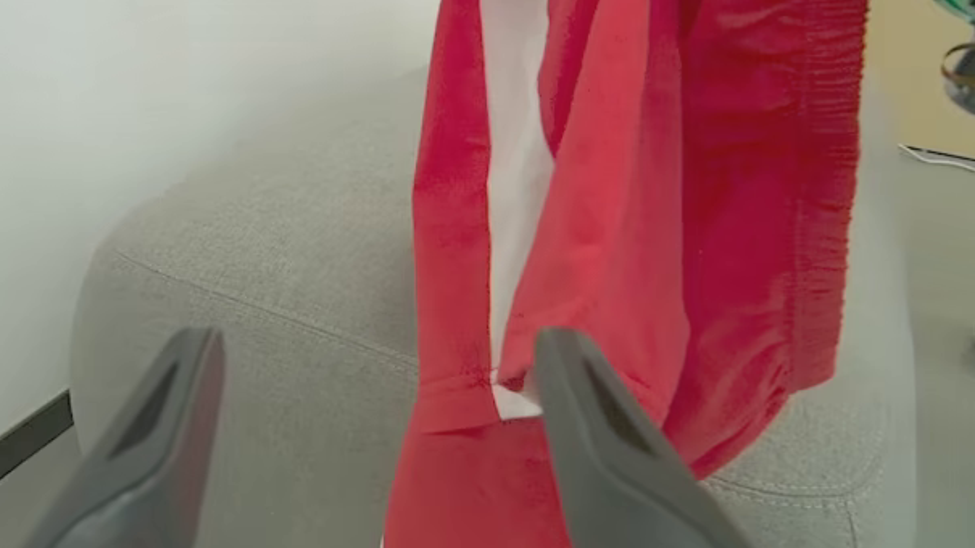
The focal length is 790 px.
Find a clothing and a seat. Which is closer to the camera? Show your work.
Clothing: pixel (651, 161), depth ≈ 20.3 cm
Seat: pixel (268, 244), depth ≈ 50.0 cm
Compare the depths: 20.3 < 50.0
Answer: clothing
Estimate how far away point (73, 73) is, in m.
0.701
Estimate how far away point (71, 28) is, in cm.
68.4
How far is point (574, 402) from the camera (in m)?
0.087
